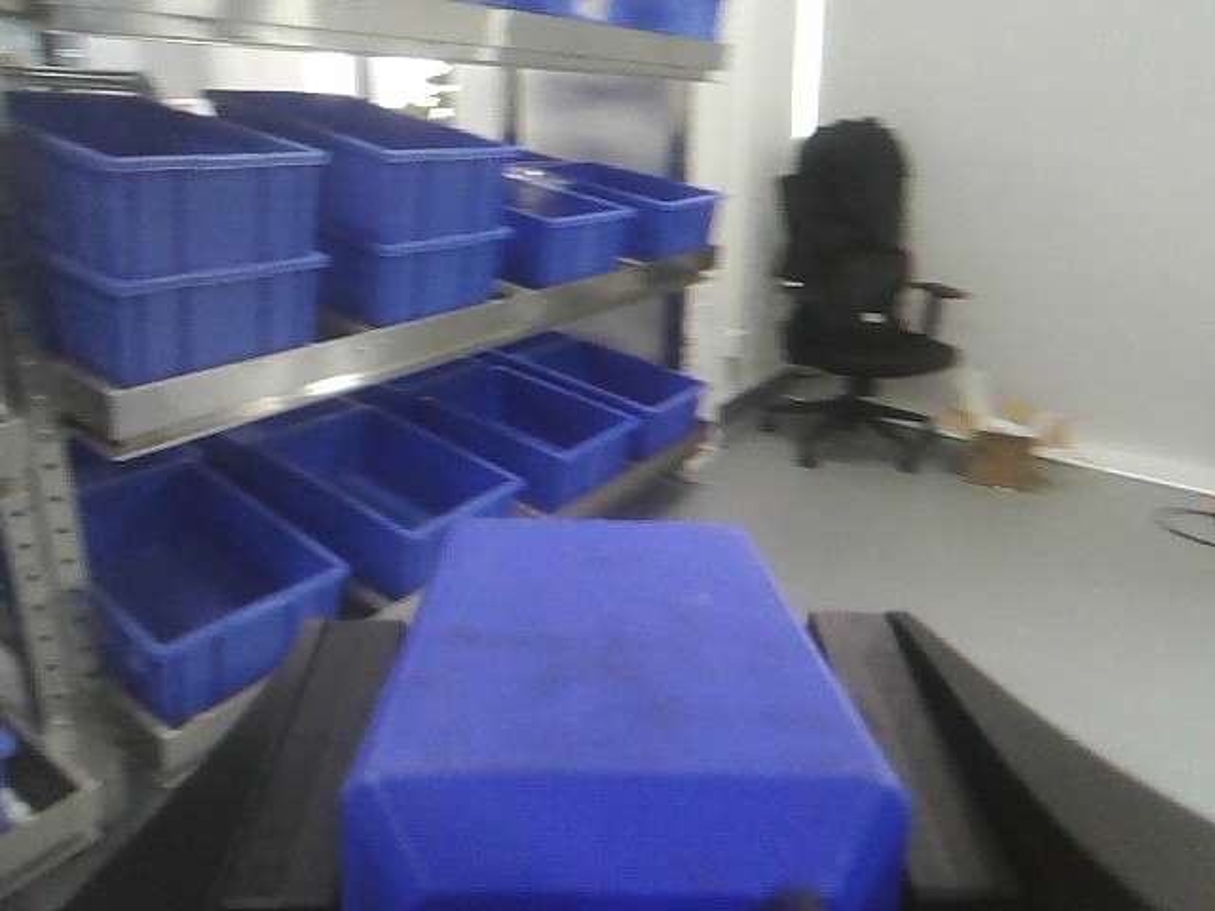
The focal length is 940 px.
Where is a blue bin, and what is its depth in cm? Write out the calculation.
Pixel: (209, 587)
Opposite edges: (102, 648), (263, 505)
Size in the image = √((263 - 102)² + (648 - 505)²) = 215 px
True size ≈ 36.1 cm
Distance = focal length × true size / size in the image = 940 × 36.1 / 215 = 157.8 cm
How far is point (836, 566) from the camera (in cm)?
235.1
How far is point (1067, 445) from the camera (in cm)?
283.8
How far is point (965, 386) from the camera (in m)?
3.023
